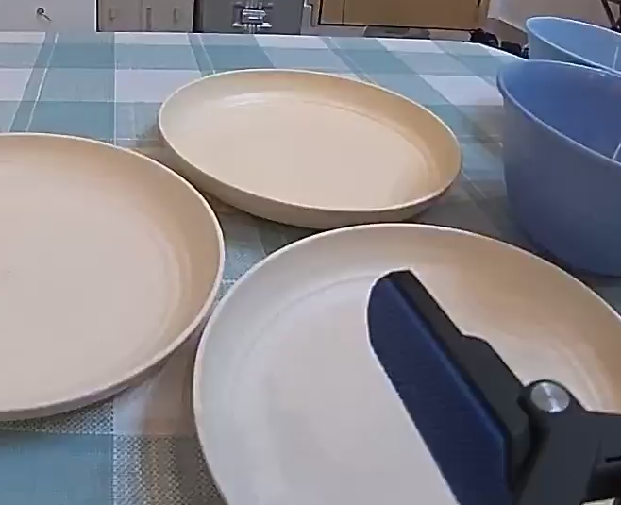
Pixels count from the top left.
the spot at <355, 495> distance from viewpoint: 225 millimeters
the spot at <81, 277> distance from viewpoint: 301 millimeters
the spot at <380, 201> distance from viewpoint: 427 millimeters
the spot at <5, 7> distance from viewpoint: 1802 millimeters
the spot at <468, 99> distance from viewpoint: 667 millimeters
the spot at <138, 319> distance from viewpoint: 290 millimeters
